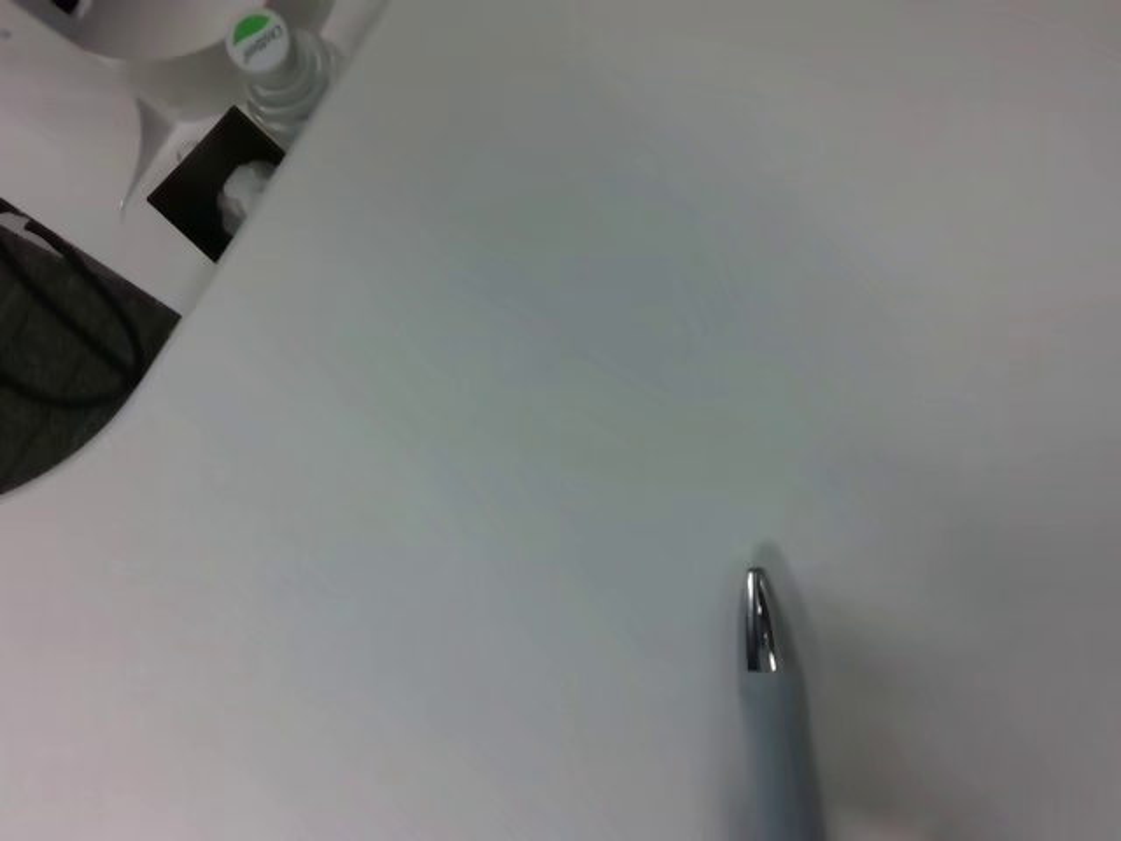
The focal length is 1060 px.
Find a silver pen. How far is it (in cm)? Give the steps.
Position in the image: (776, 717)
Edges: (743, 706), (806, 703)
Size in the image = sqrt((806 - 743)^2 + (706 - 703)^2) = 63 px
Actual size ≈ 1.1 cm
Depth = focal length * actual size / size in the image = 1060 * 1.1 / 63 = 18.5 cm
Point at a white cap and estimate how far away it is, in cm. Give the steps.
Position in the image: (258, 42)
Edges: (231, 56), (286, 28)
Size in the image = sqrt((286 - 231)^2 + (56 - 28)^2) = 62 px
Actual size ≈ 3.0 cm
Depth = focal length * actual size / size in the image = 1060 * 3.0 / 62 = 51.3 cm
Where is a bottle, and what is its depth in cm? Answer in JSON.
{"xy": [289, 65], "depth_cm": 53.5}
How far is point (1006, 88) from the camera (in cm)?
18.3
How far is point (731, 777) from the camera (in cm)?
18.5
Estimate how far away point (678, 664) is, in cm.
18.5
